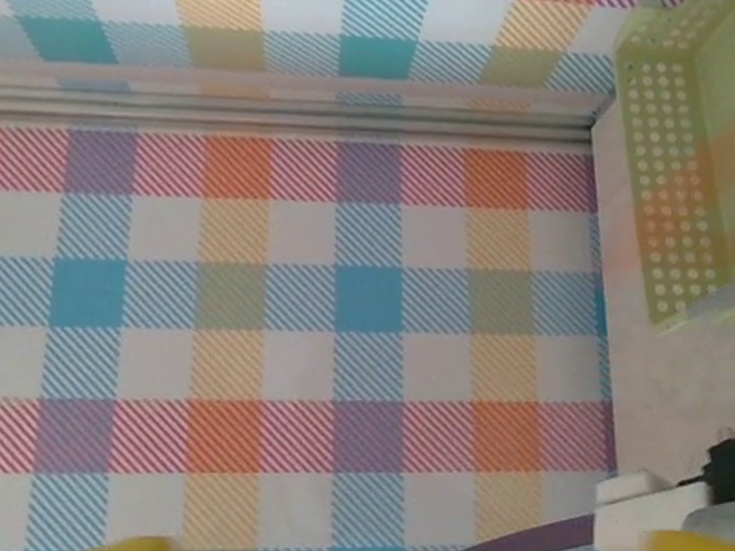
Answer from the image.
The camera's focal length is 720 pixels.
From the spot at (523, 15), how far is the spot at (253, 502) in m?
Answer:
0.632
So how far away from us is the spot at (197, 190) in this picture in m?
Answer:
0.943
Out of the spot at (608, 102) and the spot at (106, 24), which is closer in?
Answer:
spot at (106, 24)
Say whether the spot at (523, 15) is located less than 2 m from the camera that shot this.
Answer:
yes
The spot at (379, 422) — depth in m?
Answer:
0.880
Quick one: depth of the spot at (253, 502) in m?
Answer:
0.842
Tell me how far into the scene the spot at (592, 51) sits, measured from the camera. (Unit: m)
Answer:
0.835
